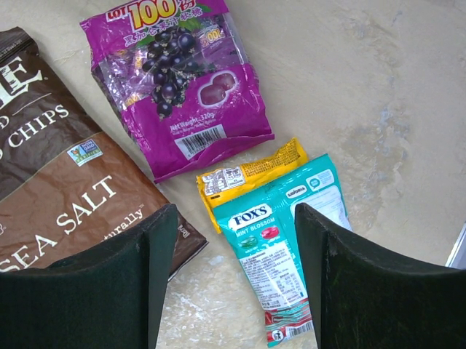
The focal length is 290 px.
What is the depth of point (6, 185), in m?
0.242
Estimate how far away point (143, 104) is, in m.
0.244
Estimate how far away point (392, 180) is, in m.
0.338
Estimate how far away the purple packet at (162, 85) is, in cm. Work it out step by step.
True span ≈ 12.8 cm
Edges: (113, 107), (244, 51)
Apparent span = sqrt((244 - 113)^2 + (107 - 51)^2) = 142 px
Depth = focal length * true span / apparent span = 290 * 12.8 / 142 = 26.1 cm
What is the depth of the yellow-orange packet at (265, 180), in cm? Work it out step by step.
True span ≈ 11.3 cm
Edges: (205, 206), (304, 164)
Apparent span = sqrt((304 - 205)^2 + (206 - 164)^2) = 108 px
Depth = focal length * true span / apparent span = 290 * 11.3 / 108 = 30.3 cm
